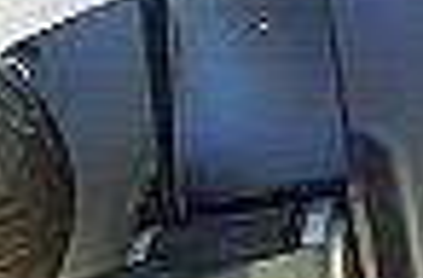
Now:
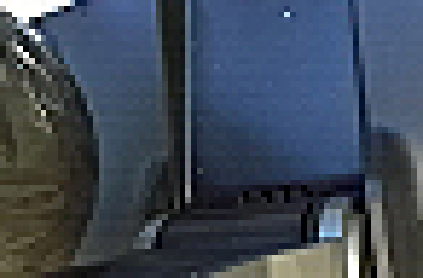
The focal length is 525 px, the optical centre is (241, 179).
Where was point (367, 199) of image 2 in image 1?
[350, 202]
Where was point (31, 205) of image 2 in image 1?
[11, 223]
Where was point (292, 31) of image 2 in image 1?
[270, 43]
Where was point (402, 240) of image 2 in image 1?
[387, 240]
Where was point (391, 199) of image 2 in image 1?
[373, 201]
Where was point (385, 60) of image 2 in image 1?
[361, 65]
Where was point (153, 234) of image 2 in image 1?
[147, 245]
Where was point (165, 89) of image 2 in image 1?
[151, 103]
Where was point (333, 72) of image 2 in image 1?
[313, 78]
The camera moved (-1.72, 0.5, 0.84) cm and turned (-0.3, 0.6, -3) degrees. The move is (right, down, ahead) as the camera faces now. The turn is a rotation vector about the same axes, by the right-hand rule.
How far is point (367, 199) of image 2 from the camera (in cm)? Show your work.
Match in image 1: (350, 202)
Lens distortion: small
With the camera's turn undone = (350, 202) rotated by (0.3, -0.6, 3) degrees = (343, 205)
Disparity in x = 343 - 367 = -24 px
Pixels from centre = 343 - 241 = 102 px
Depth = (focal length * move right - pixels from centre * move ahead) / disparity = (525 * (-1.72) - 102 * 0.84) / (-24) = (-903 - 85.68) / (-24) = -988.68 / (-24) = 41.2 cm
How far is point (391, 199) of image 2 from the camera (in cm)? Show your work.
Match in image 1: (373, 201)
Lens distortion: small
With the camera's turn undone = (373, 201) rotated by (0.3, -0.6, 3) degrees = (366, 205)
Disparity in x = 366 - 391 = -25 px
Pixels from centre = 366 - 241 = 125 px
Depth = (focal length * move right - pixels from centre * move ahead) / disparity = (525 * (-1.72) - 125 * 0.84) / (-25) = (-903 - 105) / (-25) = -1008 / (-25) = 40.3 cm
